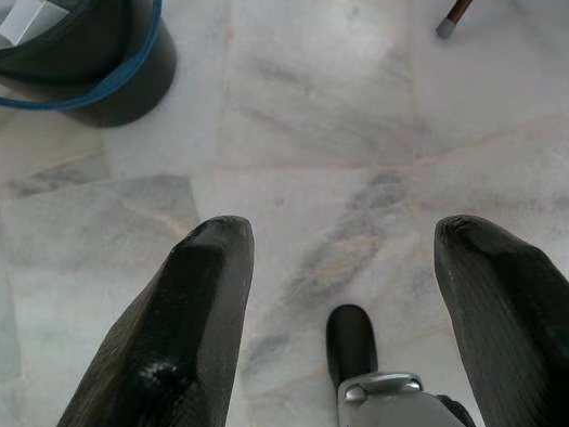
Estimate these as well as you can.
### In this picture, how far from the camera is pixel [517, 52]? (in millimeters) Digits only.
720

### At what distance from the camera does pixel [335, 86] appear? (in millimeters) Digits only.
727

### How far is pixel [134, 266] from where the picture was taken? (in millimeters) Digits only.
714

